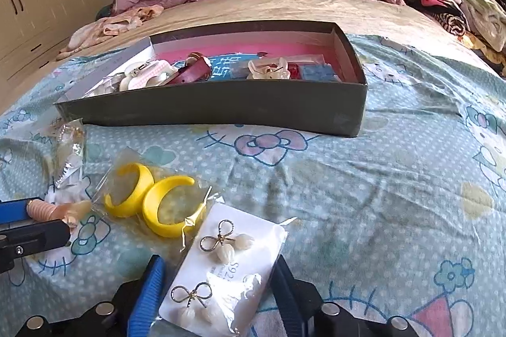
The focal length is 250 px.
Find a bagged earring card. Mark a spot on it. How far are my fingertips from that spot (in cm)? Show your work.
Where the fingertips would meet: pixel (219, 268), depth ~ 12.9 cm
Bagged earring card: pixel (215, 292), depth ~ 10.2 cm
Forward = object depth - fingertip depth = 10.2 - 12.9 = -2.7 cm
Right of the fingertips ~ -0.2 cm
Down from the fingertips ~ 0.4 cm
Total distance = sqrt(forward**2 + right**2 + down**2) = sqrt((-2.7)**2 + (-0.2)**2 + 0.4**2) = 2.7 cm
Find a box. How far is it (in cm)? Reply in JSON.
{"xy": [320, 107], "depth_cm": 14.4}
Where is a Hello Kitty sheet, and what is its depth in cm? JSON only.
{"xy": [418, 214], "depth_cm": 10.3}
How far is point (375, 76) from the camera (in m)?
0.203
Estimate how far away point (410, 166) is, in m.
0.121
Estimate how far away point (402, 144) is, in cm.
13.3
